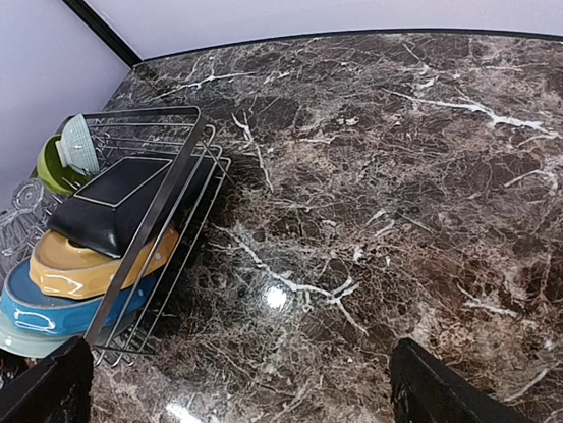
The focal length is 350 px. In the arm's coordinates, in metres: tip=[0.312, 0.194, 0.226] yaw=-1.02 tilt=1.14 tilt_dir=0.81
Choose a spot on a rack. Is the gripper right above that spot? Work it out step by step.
Rack: at (154, 206)
Spot straight below the gripper: (370, 381)
Gap right in the picture ≈ -0.158 m
Gap up in the picture ≈ 0.164 m
Picture right, in the arm's axes = (cos(yaw), sin(yaw)) = (cos(-1.02), sin(-1.02)) = (0.523, -0.852)
Picture up, in the arm's axes = (-sin(yaw), cos(yaw)) = (0.852, 0.523)
Move = gap right × picture right + gap up × picture up = -0.158 × (0.523, -0.852) + 0.164 × (0.852, 0.523) = (0.057, 0.220) m
Goal = tip + move = (0.312, 0.194) + (0.057, 0.220) = (0.369, 0.414) m
Distance to move = √(0.057² + 0.220²) = 0.227 m
Lined up (within 0.02 m)? 0.227 ≥ 0.02, so no
